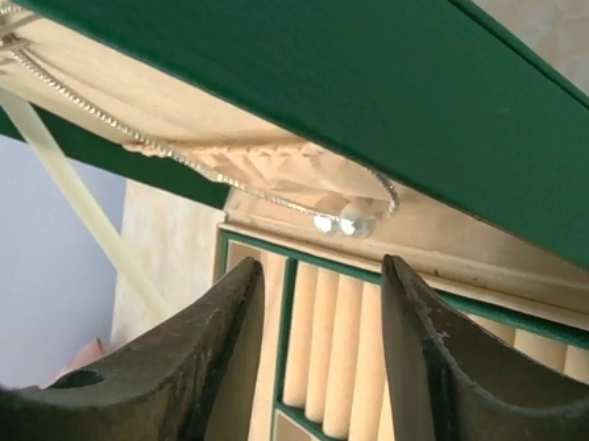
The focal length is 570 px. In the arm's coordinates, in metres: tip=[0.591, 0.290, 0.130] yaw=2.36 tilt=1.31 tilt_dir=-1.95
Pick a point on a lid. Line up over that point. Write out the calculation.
Lid: at (277, 30)
Where the gripper would land: (552, 283)
Gap right in the picture ≈ 0.072 m, ignoring height (the point only appears left of the landing spot because of the viewpoint)
Gap up in the picture ≈ 0.020 m
Picture right, in the arm's axes = (cos(yaw), sin(yaw)) = (cos(2.36), sin(2.36)) = (-0.710, 0.704)
Picture up, in the arm's axes = (-sin(yaw), cos(yaw)) = (-0.704, -0.710)
Move = gap right * picture right + gap up * picture up = 0.072 * (-0.710, 0.704) + 0.020 * (-0.704, -0.710) = (-0.065, 0.036) m
New position = tip + move = (0.591, 0.290) + (-0.065, 0.036) = (0.526, 0.326) m
Length of the move = sqrt((-0.065)^2 + 0.036^2) = 0.074 m
Already lined up (within 0.02 m)? 0.074 >= 0.02, so no
